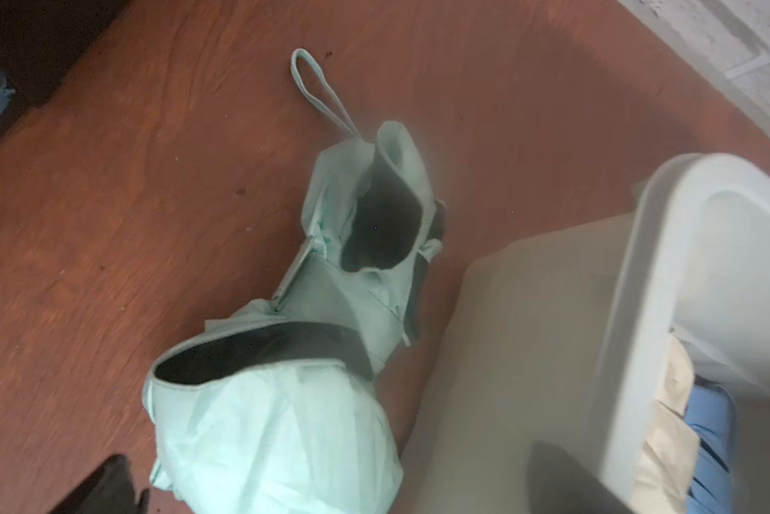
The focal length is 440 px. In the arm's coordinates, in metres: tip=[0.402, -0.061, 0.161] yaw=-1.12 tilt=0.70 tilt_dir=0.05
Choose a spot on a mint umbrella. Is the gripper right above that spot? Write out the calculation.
Mint umbrella: at (279, 479)
Going straight down, the gripper lands at: (286, 403)
Error right in the picture ≈ -0.001 m
Error up in the picture ≈ -0.024 m
Picture right, in the arm's axes = (cos(yaw), sin(yaw)) = (cos(-1.12), sin(-1.12)) = (0.436, -0.900)
Picture up, in the arm's axes = (-sin(yaw), cos(yaw)) = (0.900, 0.436)
Move = error right * picture right + error up * picture up = -0.001 * (0.436, -0.900) + (-0.024) * (0.900, 0.436) = (-0.022, -0.010) m
New position = tip + move = (0.402, -0.061) + (-0.022, -0.010) = (0.380, -0.071) m
Length of the move = sqrt((-0.022)^2 + (-0.010)^2) = 0.024 m
Lined up (within 0.02 m)? 0.024 >= 0.02, so no
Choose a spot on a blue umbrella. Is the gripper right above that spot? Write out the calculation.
Blue umbrella: at (708, 492)
Going straight down, the gripper lands at: (286, 403)
Error right in the picture ≈ 0.268 m
Error up in the picture ≈ -0.076 m
Picture right, in the arm's axes = (cos(yaw), sin(yaw)) = (cos(-1.12), sin(-1.12)) = (0.436, -0.900)
Picture up, in the arm's axes = (-sin(yaw), cos(yaw)) = (0.900, 0.436)
Move = error right * picture right + error up * picture up = 0.268 * (0.436, -0.900) + (-0.076) * (0.900, 0.436) = (0.048, -0.274) m
New position = tip + move = (0.402, -0.061) + (0.048, -0.274) = (0.450, -0.335) m
Length of the move = sqrt(0.048^2 + (-0.274)^2) = 0.278 m
Lined up (within 0.02 m)? 0.278 >= 0.02, so no
